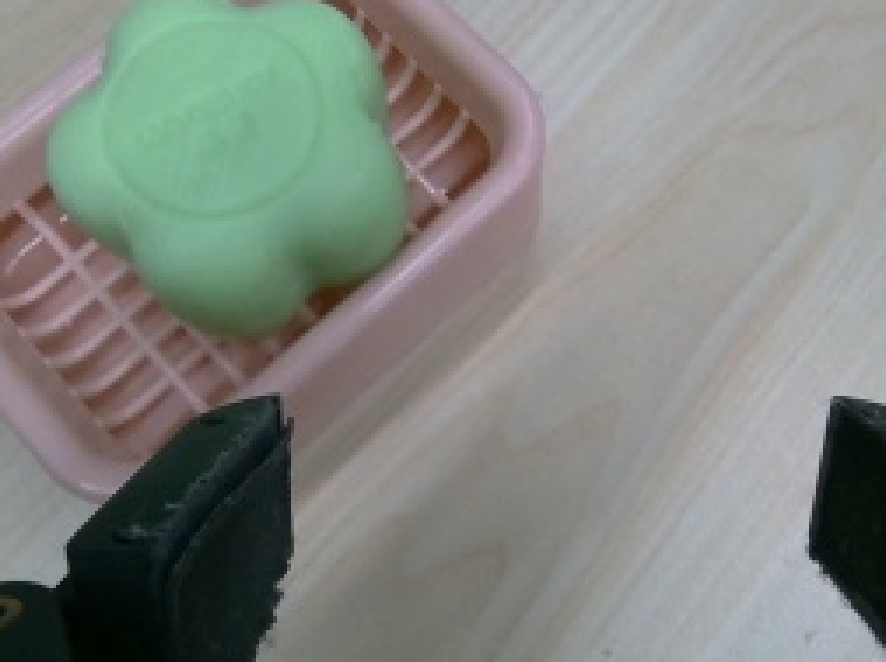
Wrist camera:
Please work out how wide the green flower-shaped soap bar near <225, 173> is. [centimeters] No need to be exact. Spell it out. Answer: six centimetres
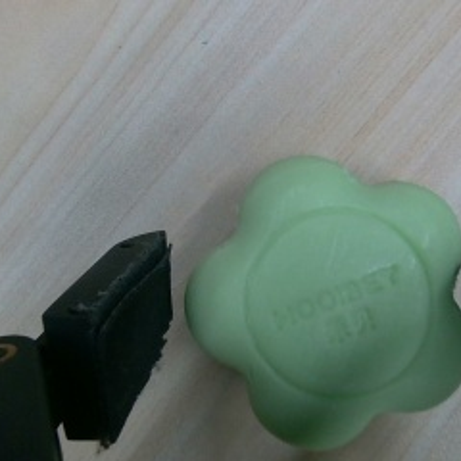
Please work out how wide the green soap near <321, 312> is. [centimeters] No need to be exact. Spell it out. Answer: six centimetres
